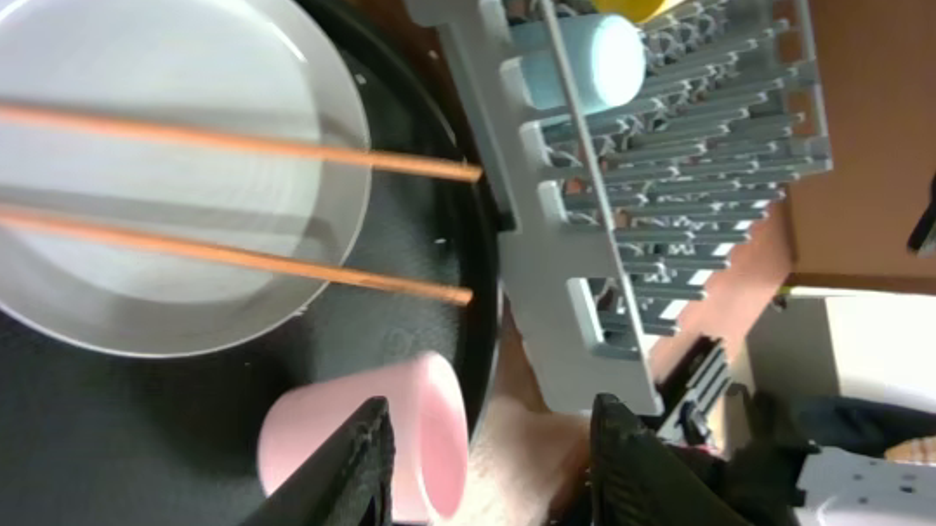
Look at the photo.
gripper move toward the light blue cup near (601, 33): right 6.4cm / up 2.6cm / forward 28.8cm
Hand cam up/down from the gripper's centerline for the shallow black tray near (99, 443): down
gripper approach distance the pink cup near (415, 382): 12.6cm
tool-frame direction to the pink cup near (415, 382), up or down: down
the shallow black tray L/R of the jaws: left
